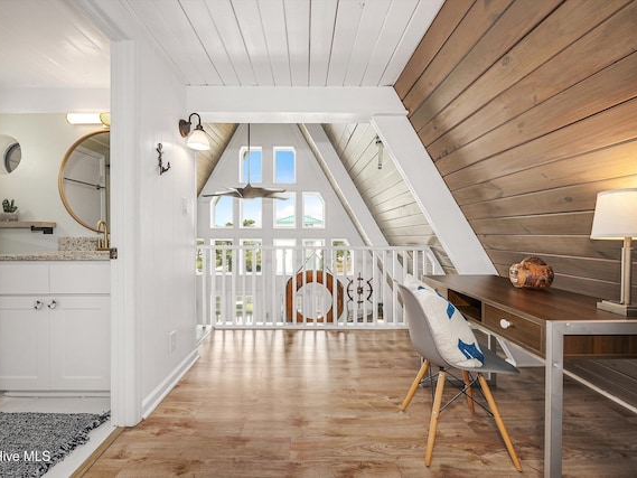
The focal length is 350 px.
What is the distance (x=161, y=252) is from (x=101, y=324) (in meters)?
0.51

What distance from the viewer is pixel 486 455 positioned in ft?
5.24

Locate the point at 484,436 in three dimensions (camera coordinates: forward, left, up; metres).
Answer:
(1.74, -0.81, -0.96)

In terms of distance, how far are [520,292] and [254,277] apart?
8.77ft

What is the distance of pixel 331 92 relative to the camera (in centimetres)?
257

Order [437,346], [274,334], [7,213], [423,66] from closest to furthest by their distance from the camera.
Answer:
[437,346]
[423,66]
[7,213]
[274,334]

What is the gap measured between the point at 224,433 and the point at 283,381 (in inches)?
26.0

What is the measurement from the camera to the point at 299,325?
11.8ft

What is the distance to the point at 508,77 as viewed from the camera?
1.51 m

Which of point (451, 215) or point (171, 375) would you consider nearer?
point (171, 375)

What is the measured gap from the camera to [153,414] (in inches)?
73.5

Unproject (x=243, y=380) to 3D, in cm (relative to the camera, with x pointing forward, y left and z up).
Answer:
(233, 51, -95)

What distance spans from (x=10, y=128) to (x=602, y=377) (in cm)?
429

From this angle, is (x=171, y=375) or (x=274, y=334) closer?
(x=171, y=375)

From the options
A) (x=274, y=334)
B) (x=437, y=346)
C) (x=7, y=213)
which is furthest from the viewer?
(x=274, y=334)

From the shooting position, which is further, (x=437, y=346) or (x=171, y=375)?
(x=171, y=375)

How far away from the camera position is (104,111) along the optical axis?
2499 mm

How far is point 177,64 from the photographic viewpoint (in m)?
2.22

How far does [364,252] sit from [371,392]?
1.61 m

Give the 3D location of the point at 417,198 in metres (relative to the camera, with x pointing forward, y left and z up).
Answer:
(2.61, -0.72, 0.30)

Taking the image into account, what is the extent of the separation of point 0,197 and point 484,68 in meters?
3.28

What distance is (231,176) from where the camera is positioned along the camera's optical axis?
6.86 metres

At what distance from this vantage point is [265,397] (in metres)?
2.08
